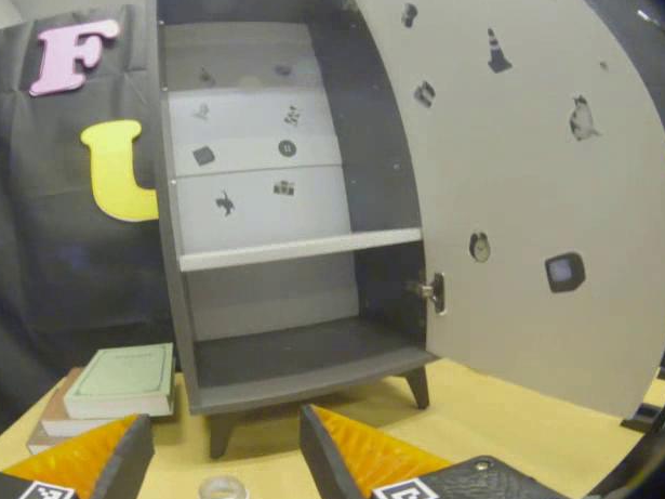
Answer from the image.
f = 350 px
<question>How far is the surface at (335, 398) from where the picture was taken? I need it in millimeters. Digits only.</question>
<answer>630</answer>
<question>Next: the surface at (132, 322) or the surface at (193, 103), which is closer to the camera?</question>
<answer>surface at (193, 103)</answer>
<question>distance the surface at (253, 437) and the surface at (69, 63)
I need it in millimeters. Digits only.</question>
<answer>1278</answer>
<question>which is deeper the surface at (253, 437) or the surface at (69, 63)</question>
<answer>surface at (69, 63)</answer>
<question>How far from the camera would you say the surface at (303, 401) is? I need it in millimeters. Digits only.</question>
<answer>622</answer>
